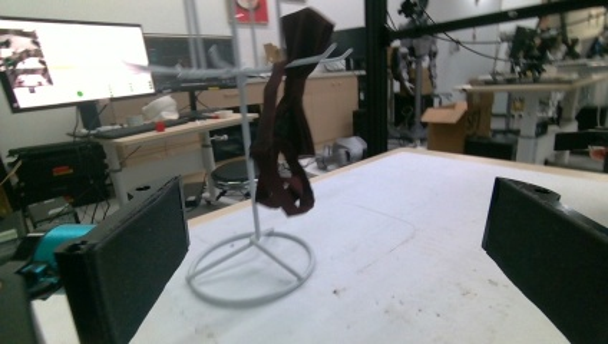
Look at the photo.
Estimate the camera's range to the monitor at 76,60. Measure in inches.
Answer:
Estimated at 55.1 inches.
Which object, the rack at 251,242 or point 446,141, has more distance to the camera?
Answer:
Farther: point 446,141
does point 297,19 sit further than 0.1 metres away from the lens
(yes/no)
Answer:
yes
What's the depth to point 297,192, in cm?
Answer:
25.0 centimetres from the camera.
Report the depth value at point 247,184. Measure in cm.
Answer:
Roughly 128.5 centimetres.
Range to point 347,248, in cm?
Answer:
I'd estimate 36.4 centimetres.
